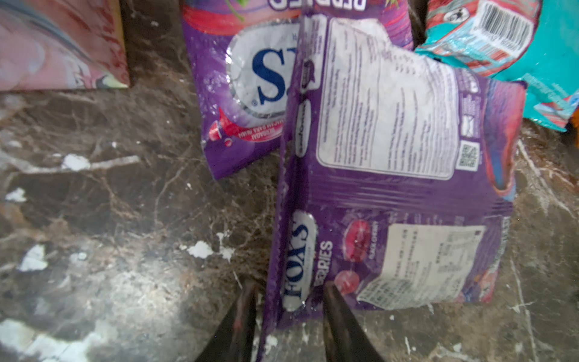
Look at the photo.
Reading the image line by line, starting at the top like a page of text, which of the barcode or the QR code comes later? the QR code
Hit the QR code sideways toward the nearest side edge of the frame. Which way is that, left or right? right
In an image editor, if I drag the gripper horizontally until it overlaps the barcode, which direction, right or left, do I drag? right
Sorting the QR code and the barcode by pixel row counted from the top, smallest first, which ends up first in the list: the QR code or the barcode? the barcode
